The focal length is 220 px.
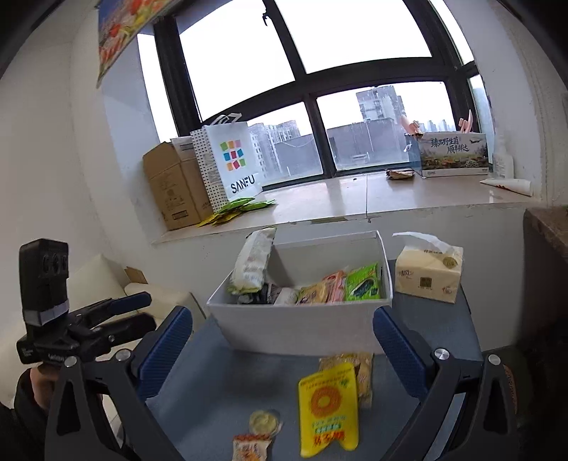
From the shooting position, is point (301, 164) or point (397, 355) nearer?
point (397, 355)

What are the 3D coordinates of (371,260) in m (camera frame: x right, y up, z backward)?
(0.194, -0.032, -0.435)

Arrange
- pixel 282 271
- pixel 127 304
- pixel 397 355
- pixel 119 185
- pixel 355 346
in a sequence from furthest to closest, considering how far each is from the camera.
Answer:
pixel 119 185 → pixel 282 271 → pixel 355 346 → pixel 127 304 → pixel 397 355

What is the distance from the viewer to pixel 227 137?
906 mm

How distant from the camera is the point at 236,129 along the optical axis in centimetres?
94.9

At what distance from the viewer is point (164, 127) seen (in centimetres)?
99.5

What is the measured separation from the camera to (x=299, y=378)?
0.30 m

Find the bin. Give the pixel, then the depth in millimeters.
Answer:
(301, 323), 297 millimeters

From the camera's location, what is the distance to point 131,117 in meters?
0.75

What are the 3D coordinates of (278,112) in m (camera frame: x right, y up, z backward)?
(-0.010, 0.676, -0.967)

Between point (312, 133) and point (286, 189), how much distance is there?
313mm

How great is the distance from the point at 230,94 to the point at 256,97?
186 millimetres

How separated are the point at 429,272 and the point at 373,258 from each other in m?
0.13

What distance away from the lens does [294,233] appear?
579 mm

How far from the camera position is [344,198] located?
642 millimetres

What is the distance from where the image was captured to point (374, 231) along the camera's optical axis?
41.2cm

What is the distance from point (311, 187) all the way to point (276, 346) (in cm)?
72.5

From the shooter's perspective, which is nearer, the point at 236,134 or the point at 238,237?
the point at 238,237
